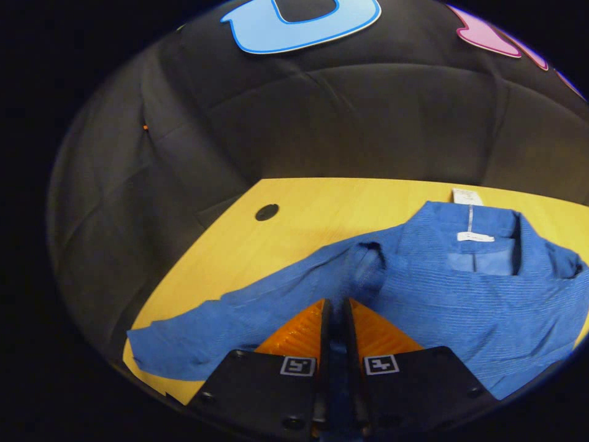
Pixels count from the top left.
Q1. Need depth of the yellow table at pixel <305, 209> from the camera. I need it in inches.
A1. 14.7

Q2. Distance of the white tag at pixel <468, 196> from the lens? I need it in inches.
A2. 9.6

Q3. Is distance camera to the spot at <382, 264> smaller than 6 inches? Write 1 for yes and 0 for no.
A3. 0

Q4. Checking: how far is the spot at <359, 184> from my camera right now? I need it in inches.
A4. 15.4

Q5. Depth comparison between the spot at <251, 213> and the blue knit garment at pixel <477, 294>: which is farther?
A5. spot at <251, 213>

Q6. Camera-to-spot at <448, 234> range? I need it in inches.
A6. 7.8

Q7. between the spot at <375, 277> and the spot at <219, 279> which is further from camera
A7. spot at <219, 279>

